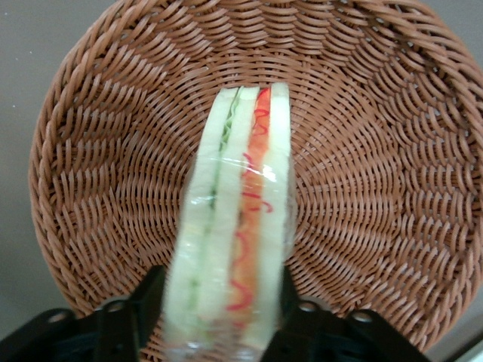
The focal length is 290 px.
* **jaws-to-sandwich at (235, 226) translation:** right 8 mm, up 37 mm, back 21 mm
